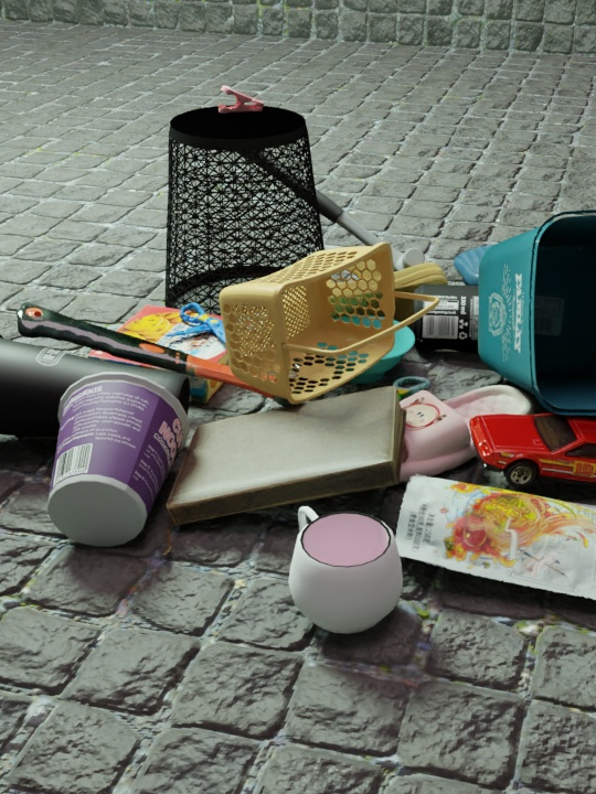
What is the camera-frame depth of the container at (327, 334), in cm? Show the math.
Edge pixels: (236, 375), (434, 298)
Real span parallel to the image plane ≈ 21.8 cm
Apparent span = √((434 − 236)² + (375 − 298)²) = 212 px
Focal length ≈ 1010 px
Distance = focal length × real span ÷ apparent span = 1010 × 21.8 ÷ 212 = 103.9 cm
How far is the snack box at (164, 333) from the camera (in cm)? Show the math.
Edge pixels: (92, 351), (207, 403)
Real span parallel to the image plane ≈ 14.7 cm
Apparent span = √((207 − 92)² + (403 − 351)²) = 126 px
Distance = focal length × real span ÷ apparent span = 1010 × 14.7 ÷ 126 = 117.8 cm
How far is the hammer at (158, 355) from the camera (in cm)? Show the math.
Edge pixels: (18, 330), (268, 392)
Real span parallel to the image plane ≈ 27.2 cm
Apparent span = √((268 − 18)² + (392 − 330)²) = 258 px
Distance = focal length × real span ÷ apparent span = 1010 × 27.2 ÷ 258 = 106.5 cm
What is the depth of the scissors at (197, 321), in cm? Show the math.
Edge pixels: (161, 338), (226, 336)
Real span parallel to the image plane ≈ 7.6 cm
Apparent span = √((226 − 161)² + (338 − 336)²) = 65 px
Distance = focal length × real span ÷ apparent span = 1010 × 7.6 ÷ 65 = 118.1 cm
